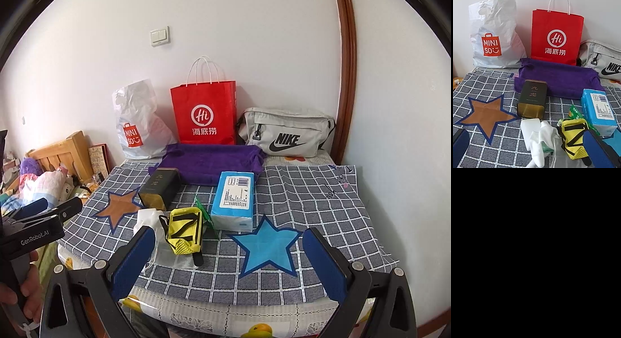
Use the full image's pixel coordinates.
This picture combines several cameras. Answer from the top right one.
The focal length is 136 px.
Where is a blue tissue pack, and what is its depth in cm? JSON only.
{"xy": [598, 111], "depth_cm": 35.9}
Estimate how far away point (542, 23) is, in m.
0.535
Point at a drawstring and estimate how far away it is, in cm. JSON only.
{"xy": [540, 141], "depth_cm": 28.2}
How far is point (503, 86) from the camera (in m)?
0.521
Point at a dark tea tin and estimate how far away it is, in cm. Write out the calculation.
Position in the image: (532, 98)
Edges: (519, 97), (545, 101)
Span in the image = sqrt((545 - 519)**2 + (101 - 97)**2) = 26 px
Physical span ~ 7.6 cm
Depth = focal length * physical span / span in the image = 136 * 7.6 / 26 = 39.8 cm
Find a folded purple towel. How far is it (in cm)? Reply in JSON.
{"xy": [558, 80], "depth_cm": 57.0}
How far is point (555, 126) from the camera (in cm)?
38.6
